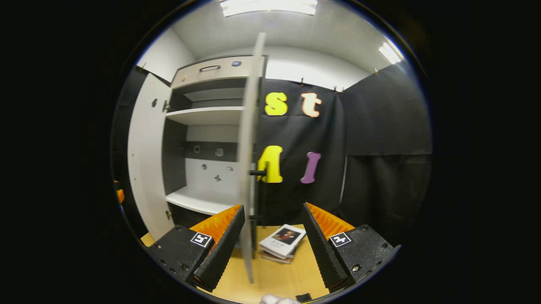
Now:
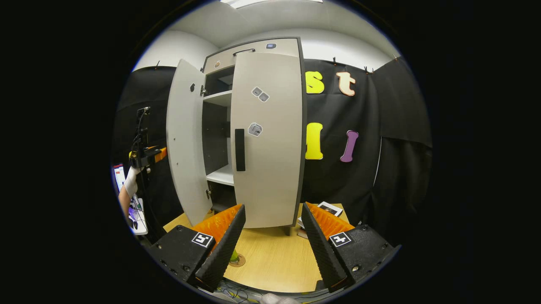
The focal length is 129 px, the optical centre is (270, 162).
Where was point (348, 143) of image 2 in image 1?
[309, 165]
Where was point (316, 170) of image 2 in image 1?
[276, 193]
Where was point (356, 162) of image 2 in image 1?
[319, 183]
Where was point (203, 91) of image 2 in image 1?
[166, 107]
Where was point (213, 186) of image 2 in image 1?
[173, 207]
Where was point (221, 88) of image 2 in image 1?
[184, 105]
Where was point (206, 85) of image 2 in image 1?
[171, 100]
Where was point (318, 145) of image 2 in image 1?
[278, 168]
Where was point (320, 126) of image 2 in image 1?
[280, 148]
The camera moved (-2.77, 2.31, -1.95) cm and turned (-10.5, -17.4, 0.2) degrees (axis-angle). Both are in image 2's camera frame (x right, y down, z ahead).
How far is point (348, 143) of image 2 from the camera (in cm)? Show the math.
Same point in image 1: (309, 165)
Lens distortion: too large to triangulate
Depth: about 86.1 cm
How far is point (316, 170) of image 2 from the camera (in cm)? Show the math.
Same point in image 1: (276, 193)
Lens distortion: too large to triangulate
Depth: about 97.3 cm
